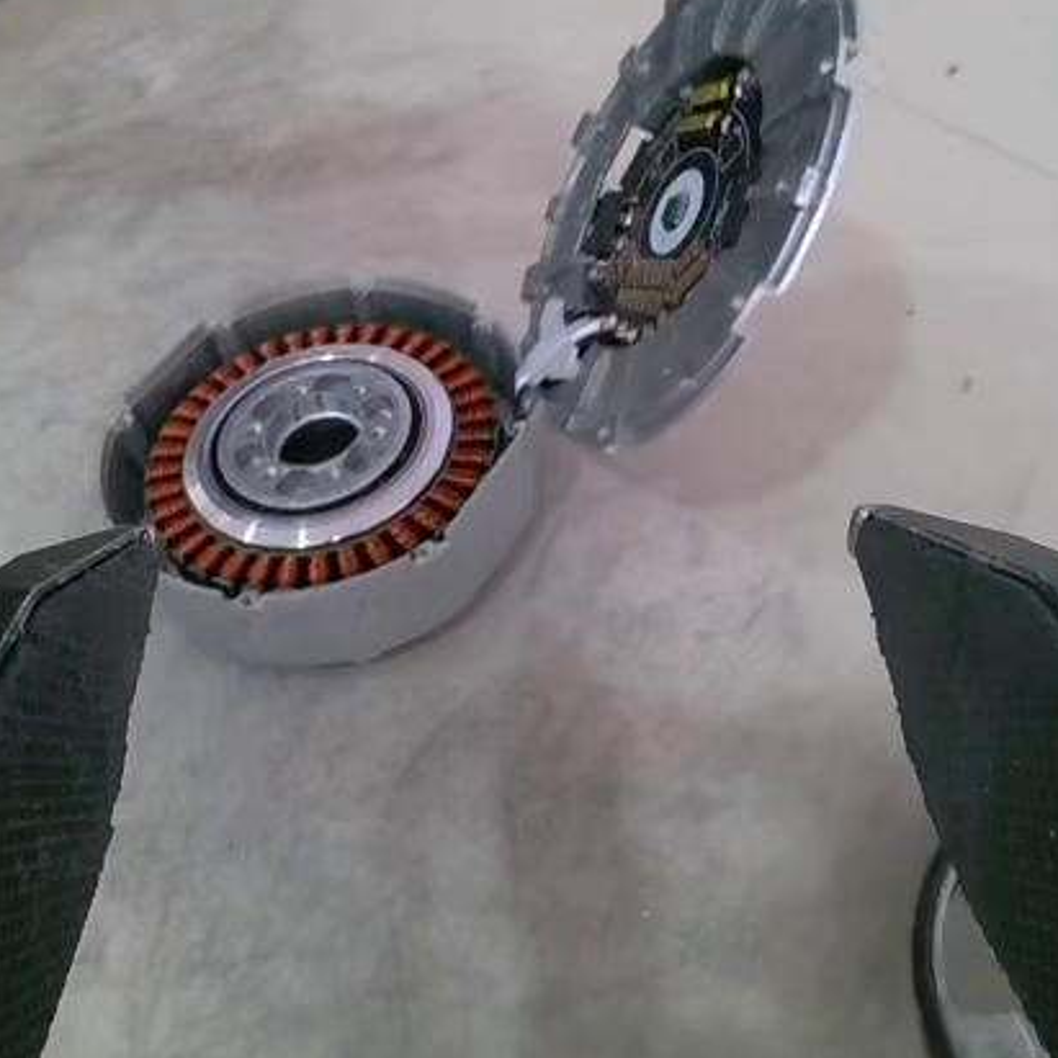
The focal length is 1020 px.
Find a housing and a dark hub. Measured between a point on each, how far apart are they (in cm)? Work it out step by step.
Housing: at (794, 137), depth ≈ 15.8 cm
Dark hub: at (312, 449), depth ≈ 22.5 cm
Difference across the image ≈ 9.5 cm
Depth difference = 22.5 - 15.8 = 6.7 cm
Straight-line distance = √(difference across the image² + depth difference²) = √(9.5² + 6.7²) = 11.6 cm
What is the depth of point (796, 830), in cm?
17.6
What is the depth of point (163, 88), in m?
0.406
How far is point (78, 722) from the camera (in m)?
0.079
